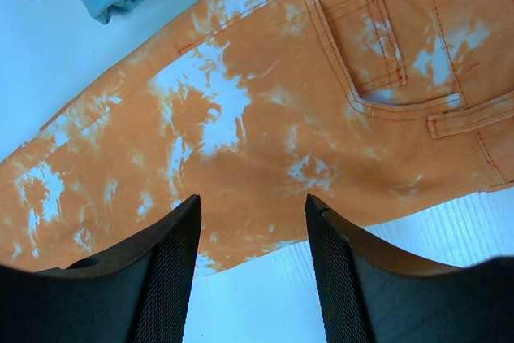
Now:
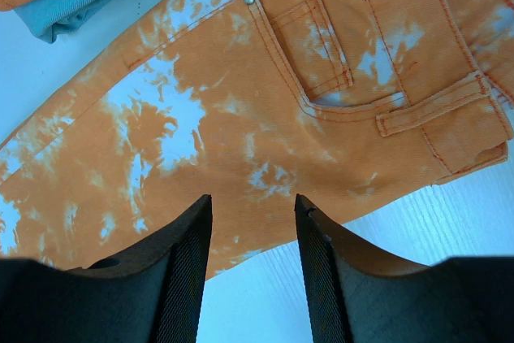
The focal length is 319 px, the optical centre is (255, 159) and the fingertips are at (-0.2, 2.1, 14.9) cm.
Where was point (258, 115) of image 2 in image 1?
[304, 107]
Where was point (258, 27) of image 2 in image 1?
[312, 18]
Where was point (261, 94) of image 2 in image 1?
[309, 86]
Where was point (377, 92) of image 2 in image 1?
[432, 92]
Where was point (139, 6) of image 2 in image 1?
out of view
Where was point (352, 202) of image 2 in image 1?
[393, 202]
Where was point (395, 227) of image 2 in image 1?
[434, 231]
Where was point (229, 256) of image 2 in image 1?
[262, 244]
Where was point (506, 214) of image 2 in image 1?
out of view
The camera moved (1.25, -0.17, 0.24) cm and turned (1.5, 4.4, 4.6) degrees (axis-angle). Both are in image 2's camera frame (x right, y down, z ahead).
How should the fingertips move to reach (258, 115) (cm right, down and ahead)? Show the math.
In image 1: (304, 107)
Lens distortion: small
With the camera's turn undone = (304, 107) rotated by (-1.5, -4.4, -4.6) degrees = (275, 113)
Disparity in x = 275 − 258 = 17 px
Pixels from centre = 275 − 255 = 20 px
Depth = (focal length × move right − pixels from centre × move ahead) / disparity = (319 × 1.25 − 20 × 0.24) / 17 = (398.75 − 4.8) / 17 = 393.95 / 17 = 23.2 cm
Right of the camera = (x − centre x) × depth / focal length = (258 − 255) × 23.2 / 319 = 0.2 cm
Down from the camera = (y − centre y) × depth / focal length = (115 − 159) × 23.2 / 319 = -3.2 cm
From the fingertips = (right, down, depth) − fingertips = (0.2, -3.2, 23.2) − (-0.2, 2.1, 14.9) = (0.4, -5.3, 8.3) cm
Between the fingers? no
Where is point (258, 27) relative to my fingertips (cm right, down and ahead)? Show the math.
In image 1: (312, 18)
Lens distortion: small
With the camera's turn undone = (312, 18) rotated by (-1.5, -4.4, -4.6) degrees = (276, 26)
Disparity in x = 276 − 258 = 18 px
Pixels from centre = 276 − 255 = 21 px
Depth = (focal length × move right − pixels from centre × move ahead) / disparity = (319 × 1.25 − 21 × 0.24) / 18 = (398.75 − 5.04) / 18 = 393.71 / 18 = 21.9 cm
Right of the camera = (x − centre x) × depth / focal length = (258 − 255) × 21.9 / 319 = 0.2 cm
Down from the camera = (y − centre y) × depth / focal length = (27 − 159) × 21.9 / 319 = -9.1 cm
From the fingertips = (right, down, depth) − fingertips = (0.2, -9.1, 21.9) − (-0.2, 2.1, 14.9) = (0.4, -11.2, 7.0) cm
Between the fingers? no
